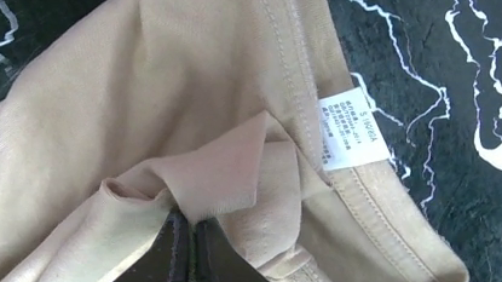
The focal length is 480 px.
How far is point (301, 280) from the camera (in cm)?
18.4
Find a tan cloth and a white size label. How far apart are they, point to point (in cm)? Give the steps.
Tan cloth: at (178, 96), depth ~ 18.0 cm
White size label: at (353, 142), depth ~ 18.2 cm
Offset in the image plane ~ 7.0 cm
Depth offset = 18.2 - 18.0 = 0.2 cm
Straight-line distance = sqrt(offset in the image plane**2 + depth offset**2) = sqrt(7.0**2 + 0.2**2) = 7.0 cm
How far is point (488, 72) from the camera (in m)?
0.18
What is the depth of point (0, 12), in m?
0.19
